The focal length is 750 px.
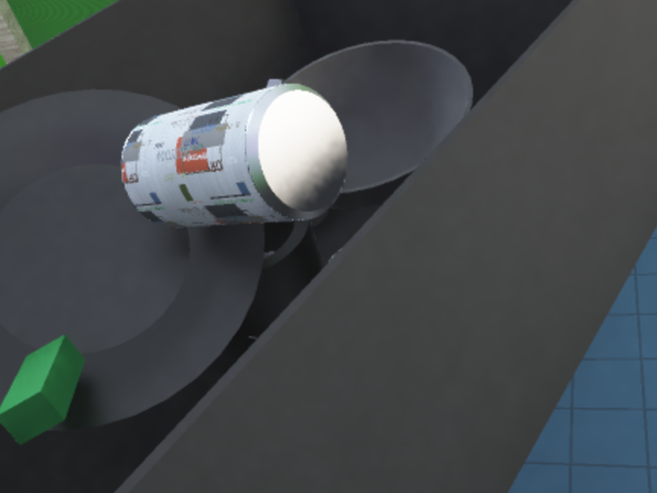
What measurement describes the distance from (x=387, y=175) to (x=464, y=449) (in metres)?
0.235

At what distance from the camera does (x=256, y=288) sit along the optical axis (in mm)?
443

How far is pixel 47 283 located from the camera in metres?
0.459

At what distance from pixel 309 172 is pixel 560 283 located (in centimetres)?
16.1

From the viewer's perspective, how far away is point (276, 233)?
1.755ft

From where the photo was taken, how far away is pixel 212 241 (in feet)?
1.524

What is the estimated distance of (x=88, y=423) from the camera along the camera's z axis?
41.1cm

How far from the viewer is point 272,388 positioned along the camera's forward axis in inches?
9.41

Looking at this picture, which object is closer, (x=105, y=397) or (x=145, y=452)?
(x=105, y=397)

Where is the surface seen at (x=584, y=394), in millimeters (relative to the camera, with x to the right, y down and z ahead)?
(158, 91, 456)

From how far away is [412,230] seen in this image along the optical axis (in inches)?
11.40

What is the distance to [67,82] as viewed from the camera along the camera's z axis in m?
0.606

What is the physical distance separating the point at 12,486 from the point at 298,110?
349 millimetres

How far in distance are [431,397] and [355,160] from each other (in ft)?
0.890

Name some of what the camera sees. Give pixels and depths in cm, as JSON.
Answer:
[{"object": "can", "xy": [238, 160], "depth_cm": 35.4}, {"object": "block", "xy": [41, 390], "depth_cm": 36.0}, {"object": "plate", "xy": [61, 263], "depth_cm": 46.4}]

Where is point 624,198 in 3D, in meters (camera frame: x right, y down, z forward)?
(0.193, -0.031, 0.489)
